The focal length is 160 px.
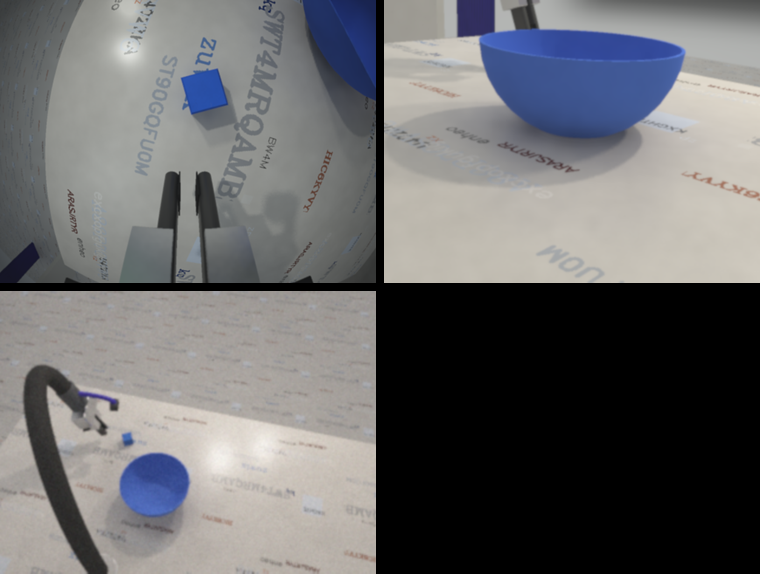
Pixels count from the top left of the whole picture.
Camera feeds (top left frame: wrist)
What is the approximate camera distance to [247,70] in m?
0.145

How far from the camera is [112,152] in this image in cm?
16.3

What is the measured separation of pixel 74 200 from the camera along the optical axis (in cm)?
17.7

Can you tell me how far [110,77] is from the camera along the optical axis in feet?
0.488

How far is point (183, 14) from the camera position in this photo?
13.5 centimetres

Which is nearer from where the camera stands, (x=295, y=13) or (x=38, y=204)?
(x=295, y=13)

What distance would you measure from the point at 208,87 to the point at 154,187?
0.373 ft

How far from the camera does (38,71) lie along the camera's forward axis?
78.6cm

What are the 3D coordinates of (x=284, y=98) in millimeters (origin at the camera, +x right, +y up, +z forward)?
(102, 45, 148)

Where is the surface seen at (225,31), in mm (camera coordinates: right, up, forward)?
(38, 112, 138)

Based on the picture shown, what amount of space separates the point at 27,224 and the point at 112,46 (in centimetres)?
229.2

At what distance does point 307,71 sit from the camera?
0.141m

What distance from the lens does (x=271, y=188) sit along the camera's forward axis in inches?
6.53

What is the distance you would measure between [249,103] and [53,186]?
0.908 ft

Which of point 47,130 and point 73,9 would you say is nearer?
point 47,130

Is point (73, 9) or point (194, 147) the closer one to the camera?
point (194, 147)

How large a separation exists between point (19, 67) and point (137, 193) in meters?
1.711
